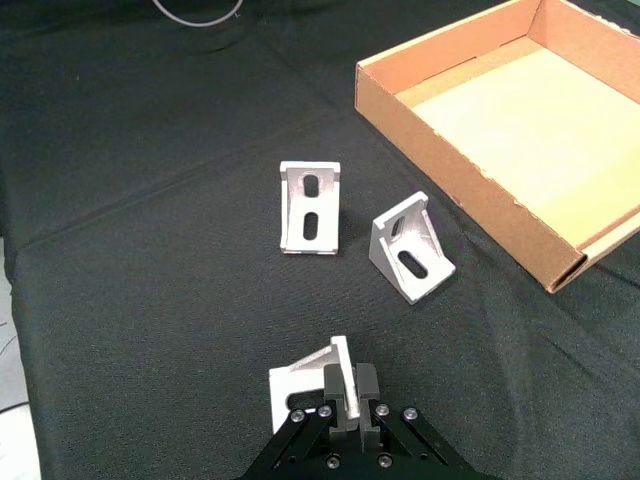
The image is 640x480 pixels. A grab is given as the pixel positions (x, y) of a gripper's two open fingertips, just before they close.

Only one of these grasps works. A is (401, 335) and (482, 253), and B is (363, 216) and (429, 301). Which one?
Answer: B

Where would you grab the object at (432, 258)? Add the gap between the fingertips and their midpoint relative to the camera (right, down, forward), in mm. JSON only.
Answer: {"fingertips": [[342, 275], [459, 225]], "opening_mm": 81, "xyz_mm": [50, 5, 236]}

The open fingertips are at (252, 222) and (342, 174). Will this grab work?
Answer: Yes

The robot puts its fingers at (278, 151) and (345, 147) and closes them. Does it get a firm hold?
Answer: No

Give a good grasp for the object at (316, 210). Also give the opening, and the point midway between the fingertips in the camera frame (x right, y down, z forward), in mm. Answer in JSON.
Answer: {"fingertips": [[266, 208], [355, 209]], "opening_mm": 57, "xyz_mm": [-5, -21, 252]}

